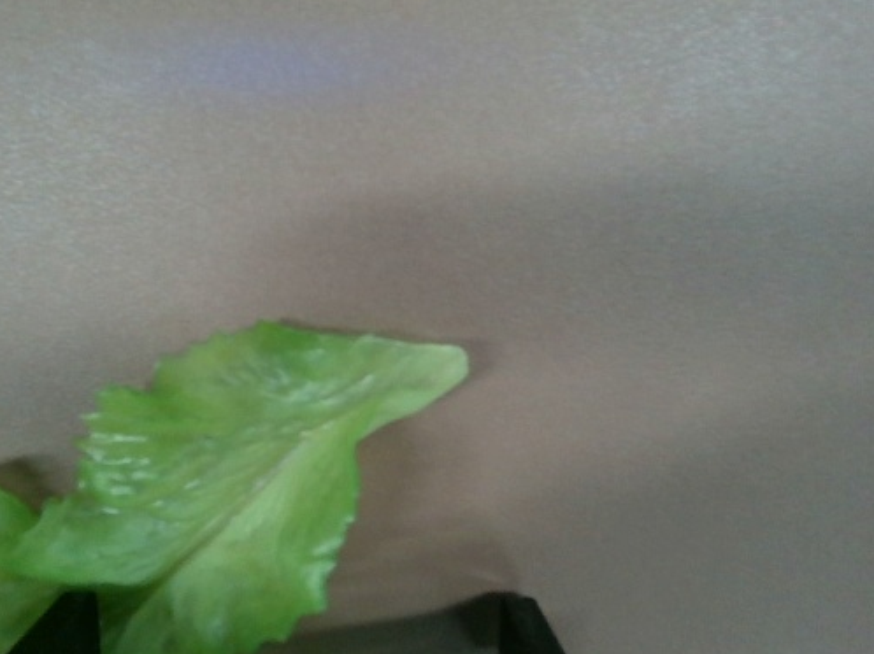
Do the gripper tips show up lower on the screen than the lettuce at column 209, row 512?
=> yes
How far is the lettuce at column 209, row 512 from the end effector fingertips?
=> 2.0 inches
